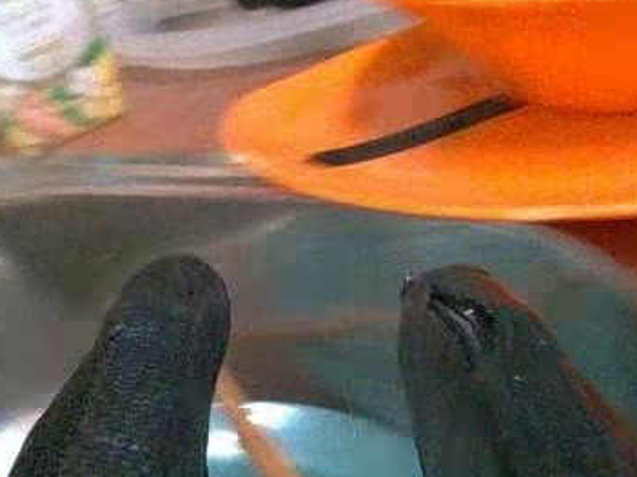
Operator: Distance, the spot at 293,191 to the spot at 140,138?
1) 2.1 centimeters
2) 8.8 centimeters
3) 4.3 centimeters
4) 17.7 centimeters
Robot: 4
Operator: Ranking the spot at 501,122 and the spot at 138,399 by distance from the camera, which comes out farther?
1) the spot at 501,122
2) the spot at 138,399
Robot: 1
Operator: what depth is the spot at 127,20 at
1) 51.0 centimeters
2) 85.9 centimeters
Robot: 1
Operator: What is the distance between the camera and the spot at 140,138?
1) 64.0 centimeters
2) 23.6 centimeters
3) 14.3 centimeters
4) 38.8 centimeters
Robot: 4
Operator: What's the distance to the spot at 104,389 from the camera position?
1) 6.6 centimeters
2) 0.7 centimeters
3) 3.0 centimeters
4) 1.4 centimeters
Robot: 1
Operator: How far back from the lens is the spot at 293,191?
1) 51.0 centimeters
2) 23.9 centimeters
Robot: 2
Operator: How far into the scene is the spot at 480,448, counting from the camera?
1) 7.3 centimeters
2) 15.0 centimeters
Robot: 1
